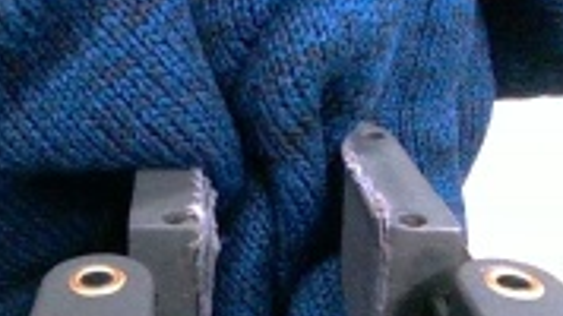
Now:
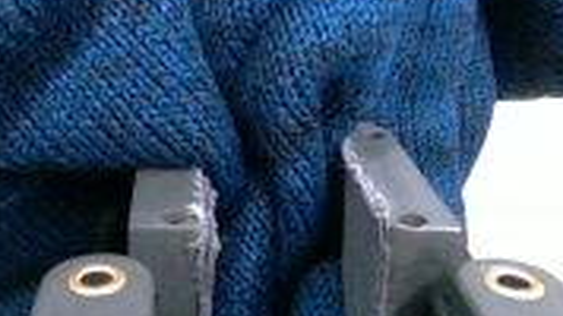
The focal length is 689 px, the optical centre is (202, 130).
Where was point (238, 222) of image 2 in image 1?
moved
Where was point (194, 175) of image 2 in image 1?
moved
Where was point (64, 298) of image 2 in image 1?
on the gripper
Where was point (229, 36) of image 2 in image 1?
moved
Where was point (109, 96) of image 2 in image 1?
moved
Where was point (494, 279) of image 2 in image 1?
on the gripper
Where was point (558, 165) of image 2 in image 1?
out of view
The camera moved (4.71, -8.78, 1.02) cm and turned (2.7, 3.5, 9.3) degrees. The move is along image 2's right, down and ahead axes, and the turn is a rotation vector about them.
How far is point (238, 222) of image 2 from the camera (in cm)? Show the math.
Match in image 1: it moved, so can't triangulate
Depth by eye ≈ 9.4 cm
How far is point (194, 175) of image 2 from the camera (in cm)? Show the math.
Match in image 1: it moved, so can't triangulate
Depth by eye ≈ 8.8 cm
